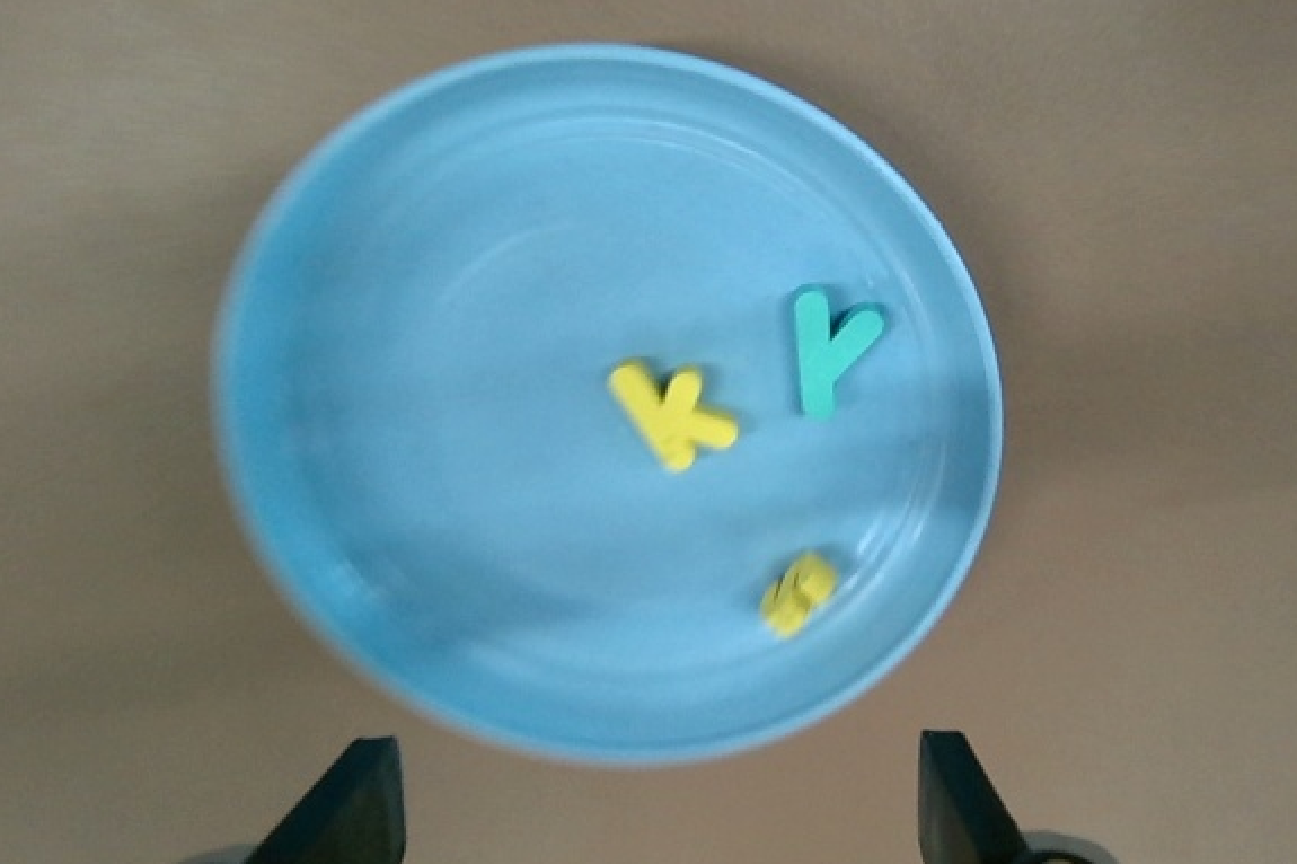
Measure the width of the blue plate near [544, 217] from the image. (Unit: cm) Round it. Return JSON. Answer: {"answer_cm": 19}
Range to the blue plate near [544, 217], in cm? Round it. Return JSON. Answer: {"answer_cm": 22}
